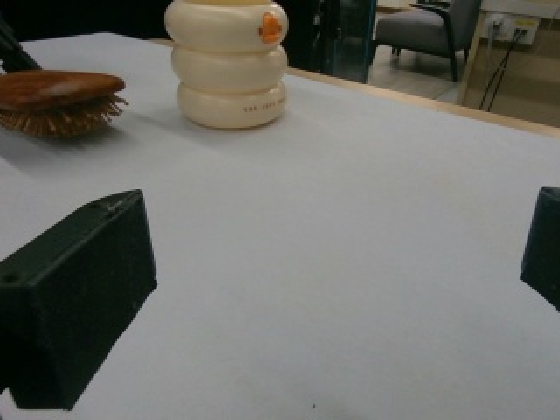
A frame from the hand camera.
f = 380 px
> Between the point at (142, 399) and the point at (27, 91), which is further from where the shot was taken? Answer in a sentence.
Of the point at (27, 91) and the point at (142, 399), the one with the larger depth is the point at (27, 91).
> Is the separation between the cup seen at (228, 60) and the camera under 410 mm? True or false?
True.
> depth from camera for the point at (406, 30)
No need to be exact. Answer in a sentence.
The point at (406, 30) sits 3023 mm from the camera.
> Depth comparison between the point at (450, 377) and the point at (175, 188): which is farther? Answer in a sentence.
Of the point at (450, 377) and the point at (175, 188), the camera is farther from the point at (175, 188).
